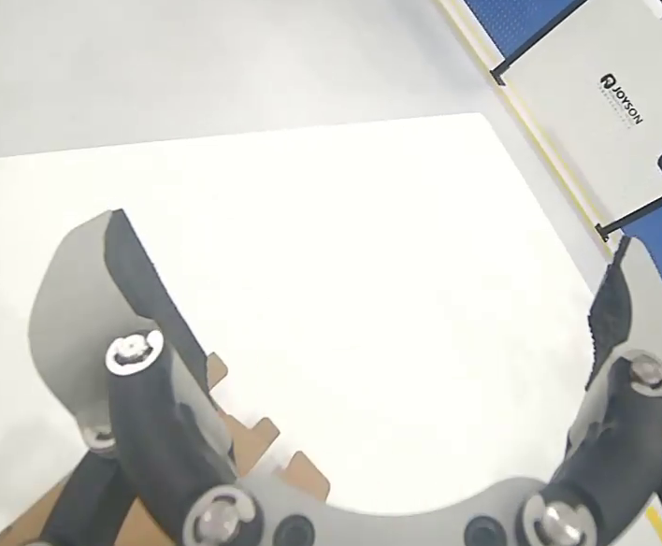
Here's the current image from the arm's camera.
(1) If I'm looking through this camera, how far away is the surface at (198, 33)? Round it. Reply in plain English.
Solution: I'd estimate 143 centimetres.
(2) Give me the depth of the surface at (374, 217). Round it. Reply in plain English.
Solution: The depth is 53 centimetres.
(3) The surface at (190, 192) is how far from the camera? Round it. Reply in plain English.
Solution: The surface at (190, 192) sits about 39 centimetres away.
